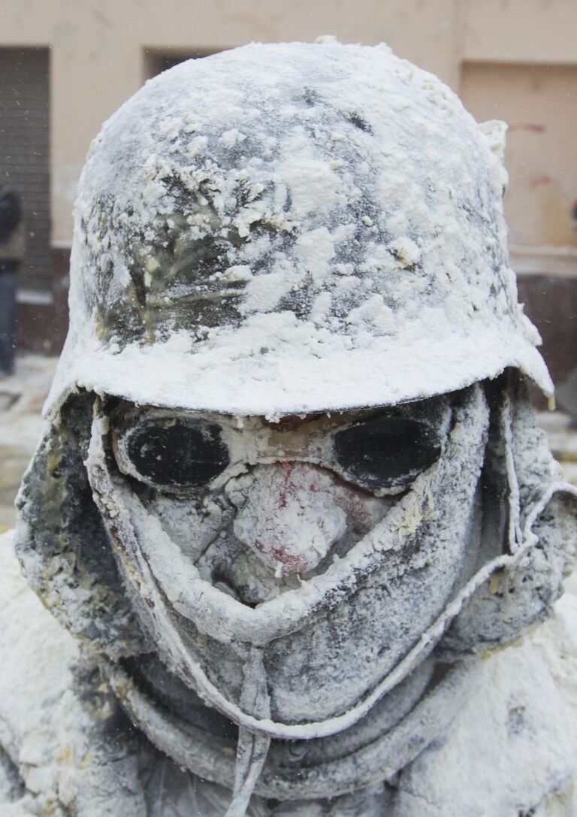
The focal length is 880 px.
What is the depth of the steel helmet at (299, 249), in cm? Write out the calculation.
Opposite edges: (50, 389), (552, 389)
Actual span ≈ 20.7 cm
Span in pixels = 552 - 50 = 502 px
Depth = focal length * actual span / span in pixels = 880 * 20.7 / 502 = 36.3 cm
